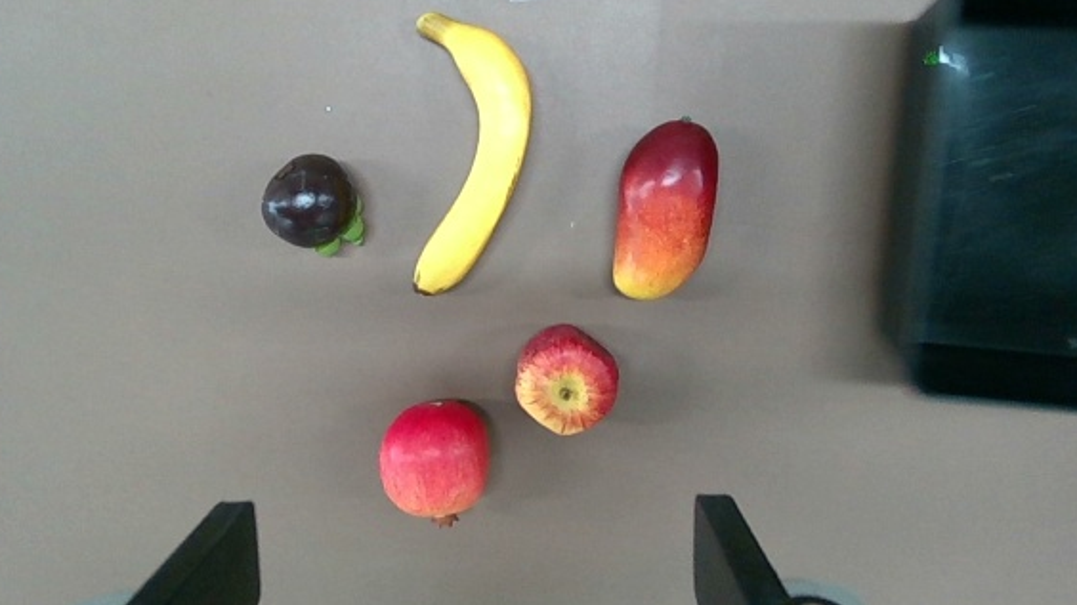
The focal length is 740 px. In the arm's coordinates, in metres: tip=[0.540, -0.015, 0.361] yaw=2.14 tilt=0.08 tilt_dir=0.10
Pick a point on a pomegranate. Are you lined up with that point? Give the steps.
Pomegranate: at (434, 457)
Where the gripper would land: (531, 240)
Offset right in the picture: about -0.064 m
Offset up in the picture: about -0.134 m
Picture right, in the arm's axes = (cos(yaw), sin(yaw)) = (cos(2.14), sin(2.14)) = (-0.539, 0.842)
Picture up, in the arm's axes = (-sin(yaw), cos(yaw)) = (-0.842, -0.539)
Move = offset right * picture right + offset up * picture up = -0.064 * (-0.539, 0.842) + (-0.134) * (-0.842, -0.539) = (0.147, 0.018) m
New position = tip + move = (0.540, -0.015) + (0.147, 0.018) = (0.687, 0.003) m
Length of the move = sqrt(0.147^2 + 0.018^2) = 0.148 m
Lined up (within 0.02 m)? 0.148 >= 0.02, so no
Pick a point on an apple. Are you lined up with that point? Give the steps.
Apple: at (566, 388)
Where the gripper would land: (531, 240)
Offset right in the picture: about 0.024 m
Offset up in the picture: about -0.087 m
Picture right, in the arm's axes = (cos(yaw), sin(yaw)) = (cos(2.14), sin(2.14)) = (-0.539, 0.842)
Picture up, in the arm's axes = (-sin(yaw), cos(yaw)) = (-0.842, -0.539)
Move = offset right * picture right + offset up * picture up = 0.024 * (-0.539, 0.842) + (-0.087) * (-0.842, -0.539) = (0.060, 0.067) m
New position = tip + move = (0.540, -0.015) + (0.060, 0.067) = (0.600, 0.052) m
Length of the move = sqrt(0.060^2 + 0.067^2) = 0.090 m
Lined up (within 0.02 m)? 0.090 >= 0.02, so no
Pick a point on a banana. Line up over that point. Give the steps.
Banana: at (493, 73)
Where the gripper would land: (531, 240)
Offset right in the picture: about -0.022 m
Offset up in the picture: about 0.115 m
Picture right, in the arm's axes = (cos(yaw), sin(yaw)) = (cos(2.14), sin(2.14)) = (-0.539, 0.842)
Picture up, in the arm's axes = (-sin(yaw), cos(yaw)) = (-0.842, -0.539)
Move = offset right * picture right + offset up * picture up = -0.022 * (-0.539, 0.842) + 0.115 * (-0.842, -0.539) = (-0.085, -0.081) m
New position = tip + move = (0.540, -0.015) + (-0.085, -0.081) = (0.455, -0.096) m
Length of the move = sqrt((-0.085)^2 + (-0.081)^2) = 0.117 m
Lined up to begin with (within 0.02 m)? 0.117 >= 0.02, so no
